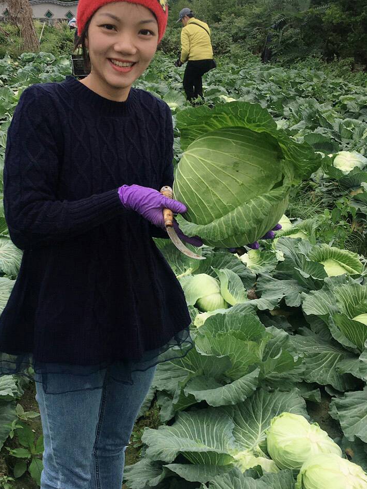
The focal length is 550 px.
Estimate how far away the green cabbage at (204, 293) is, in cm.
368.2
